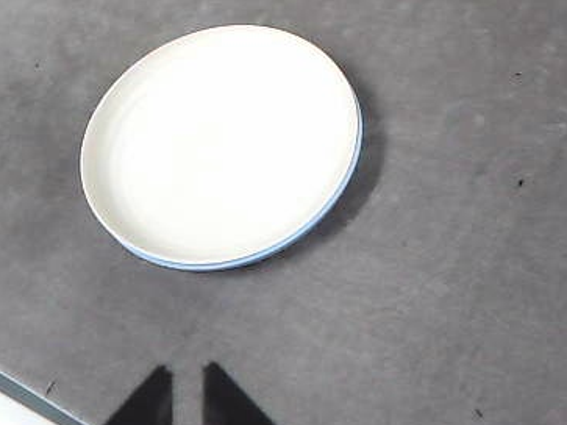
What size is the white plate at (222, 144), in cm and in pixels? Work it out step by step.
Physical size ≈ 20.0 cm
Edges: (123, 245), (319, 48)
Size in pixels = √((319 − 123)² + (245 − 48)²) = 278 px
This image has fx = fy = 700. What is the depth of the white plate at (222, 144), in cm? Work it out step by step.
Distance from the camera = focal length × physical size / size in pixels = 700 × 20.0 / 278 = 50.4 cm
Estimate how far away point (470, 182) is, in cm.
44.5
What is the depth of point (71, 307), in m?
0.51
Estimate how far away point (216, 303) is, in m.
0.47
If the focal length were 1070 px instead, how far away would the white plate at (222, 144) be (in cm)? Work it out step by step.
Distance from the camera = focal length × physical size / size in pixels = 1070 × 20.0 / 278 = 77.0 cm
